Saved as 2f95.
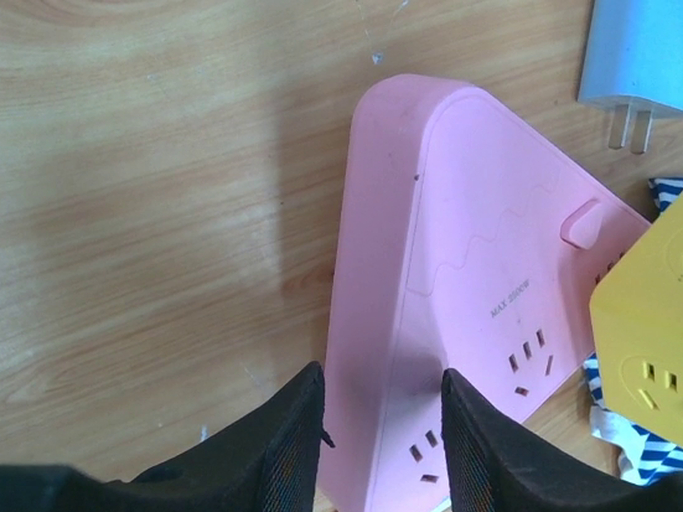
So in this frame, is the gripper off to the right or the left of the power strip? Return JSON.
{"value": "left"}
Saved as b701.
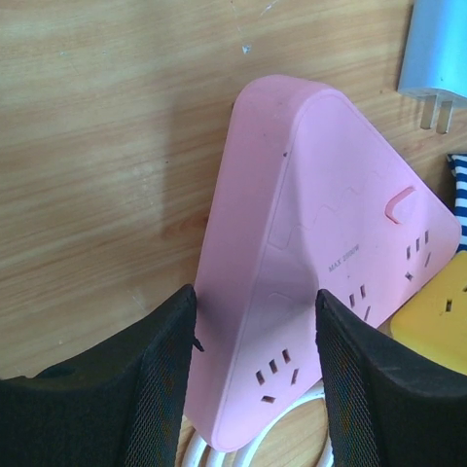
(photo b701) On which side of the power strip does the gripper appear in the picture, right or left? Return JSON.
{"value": "left"}
